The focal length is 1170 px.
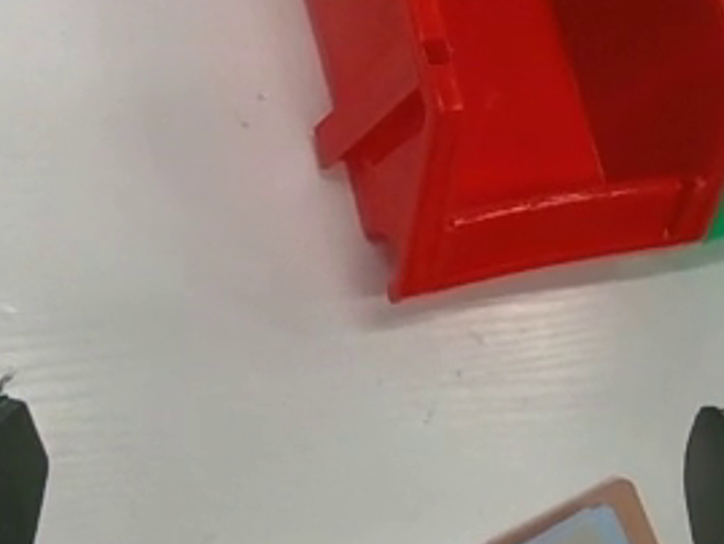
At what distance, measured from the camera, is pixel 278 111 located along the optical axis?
1.219ft

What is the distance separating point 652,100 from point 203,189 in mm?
153

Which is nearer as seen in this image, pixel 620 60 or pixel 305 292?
pixel 305 292

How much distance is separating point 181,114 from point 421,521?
14.4 cm

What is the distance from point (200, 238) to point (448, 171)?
0.08 meters

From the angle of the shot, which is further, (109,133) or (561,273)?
(561,273)

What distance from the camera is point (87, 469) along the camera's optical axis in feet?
1.04

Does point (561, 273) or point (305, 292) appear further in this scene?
point (561, 273)

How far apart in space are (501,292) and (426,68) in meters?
0.11

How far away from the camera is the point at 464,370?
14.77 inches

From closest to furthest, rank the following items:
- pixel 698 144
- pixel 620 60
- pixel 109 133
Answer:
pixel 109 133 < pixel 698 144 < pixel 620 60

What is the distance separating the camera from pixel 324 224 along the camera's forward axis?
1.206 feet

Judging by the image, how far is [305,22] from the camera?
38.4 cm

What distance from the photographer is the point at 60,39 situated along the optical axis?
34.8 centimetres

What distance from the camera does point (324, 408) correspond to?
13.83 inches

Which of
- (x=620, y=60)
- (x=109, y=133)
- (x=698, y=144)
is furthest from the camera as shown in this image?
(x=620, y=60)

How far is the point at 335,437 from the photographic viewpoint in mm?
350

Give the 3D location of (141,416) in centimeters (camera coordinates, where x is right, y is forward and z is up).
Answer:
(-6.1, 32.8, -4.0)

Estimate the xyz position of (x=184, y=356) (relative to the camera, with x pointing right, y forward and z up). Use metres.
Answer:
(-0.051, 0.338, -0.025)

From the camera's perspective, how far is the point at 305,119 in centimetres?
37.5

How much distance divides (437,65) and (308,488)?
128mm

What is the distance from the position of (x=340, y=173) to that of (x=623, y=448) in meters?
0.13

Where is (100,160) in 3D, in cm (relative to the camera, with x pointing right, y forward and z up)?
(-7.6, 34.3, 3.2)
